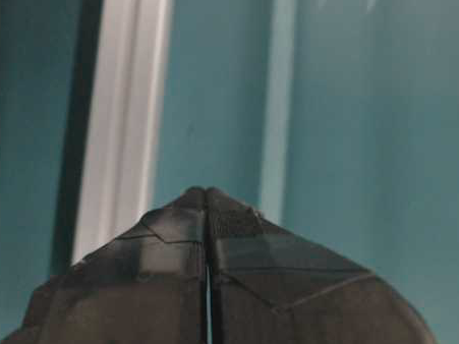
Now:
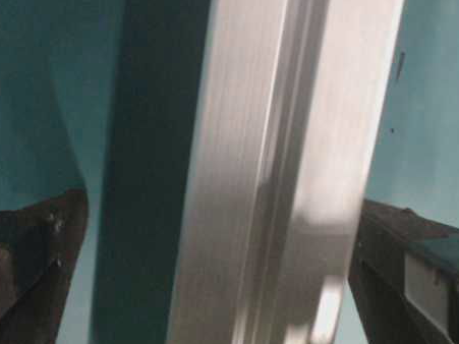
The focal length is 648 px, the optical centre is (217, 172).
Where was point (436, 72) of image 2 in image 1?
[215, 118]
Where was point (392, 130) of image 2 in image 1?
[199, 144]
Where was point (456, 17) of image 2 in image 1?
[221, 96]
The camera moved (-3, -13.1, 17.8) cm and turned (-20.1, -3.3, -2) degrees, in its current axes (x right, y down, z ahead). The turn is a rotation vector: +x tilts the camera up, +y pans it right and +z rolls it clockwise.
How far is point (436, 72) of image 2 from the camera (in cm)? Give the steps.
In image 1: (215, 118)
Lens distortion: small
With the camera's turn undone = (215, 118) rotated by (20.1, 3.3, 2) degrees = (261, -128)
Disparity in y = -128 − 72 = -200 px
Pixels from centre = -128 − 172 = -300 px
Depth = (focal length × move down − pixels from centre × move ahead) ÷ disparity = (648 × (-13.1) − (-300) × 17.8) ÷ (-200) = (-8488.8 − (-5340)) ÷ (-200) = -3148.8 ÷ (-200) = 15.7 cm
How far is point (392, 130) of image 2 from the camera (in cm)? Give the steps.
In image 1: (199, 144)
Lens distortion: small
With the camera's turn undone = (199, 144) rotated by (20.1, 3.3, 2) degrees = (242, -97)
Disparity in y = -97 − 130 = -227 px
Pixels from centre = -97 − 172 = -269 px
Depth = (focal length × move down − pixels from centre × move ahead) ÷ disparity = (648 × (-13.1) − (-269) × 17.8) ÷ (-227) = (-8488.8 − (-4788.2)) ÷ (-227) = -3700.6 ÷ (-227) = 16.3 cm
